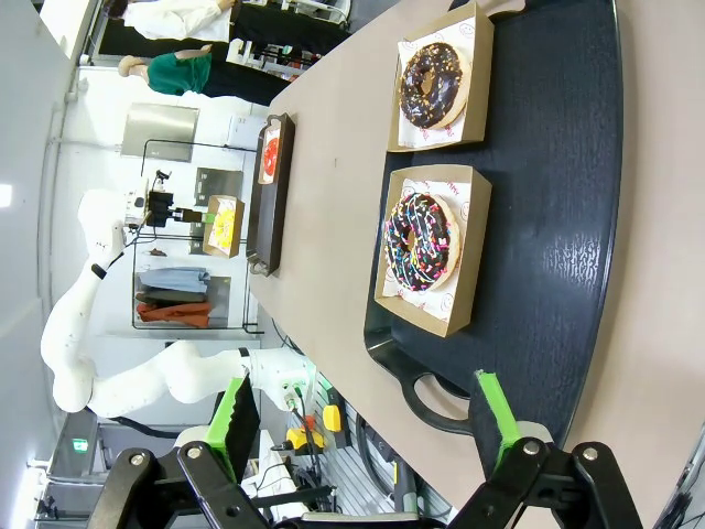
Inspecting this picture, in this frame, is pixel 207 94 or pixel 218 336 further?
pixel 218 336

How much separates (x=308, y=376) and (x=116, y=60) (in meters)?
4.364

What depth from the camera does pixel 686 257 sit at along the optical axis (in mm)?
181

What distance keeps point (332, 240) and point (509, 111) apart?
15.04 inches

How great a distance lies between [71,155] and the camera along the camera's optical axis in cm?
340.5

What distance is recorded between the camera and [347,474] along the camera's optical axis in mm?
861

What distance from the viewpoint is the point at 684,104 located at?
17.3 centimetres

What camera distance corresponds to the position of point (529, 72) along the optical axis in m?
0.286

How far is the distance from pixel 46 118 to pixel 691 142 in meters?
4.421

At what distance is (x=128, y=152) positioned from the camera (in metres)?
3.682

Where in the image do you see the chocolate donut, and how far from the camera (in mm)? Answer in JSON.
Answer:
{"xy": [432, 83], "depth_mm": 358}

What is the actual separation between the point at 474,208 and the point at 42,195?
14.318ft

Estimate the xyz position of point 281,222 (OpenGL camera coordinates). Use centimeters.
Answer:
(-17.4, 11.7, -89.2)

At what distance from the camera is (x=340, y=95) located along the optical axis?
0.637 m

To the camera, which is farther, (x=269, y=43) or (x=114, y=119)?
(x=114, y=119)

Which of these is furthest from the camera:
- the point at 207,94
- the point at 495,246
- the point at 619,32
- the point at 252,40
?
the point at 207,94

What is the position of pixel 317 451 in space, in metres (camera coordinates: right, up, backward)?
(-0.108, -0.477, -1.000)

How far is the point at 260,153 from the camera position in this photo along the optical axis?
1075mm
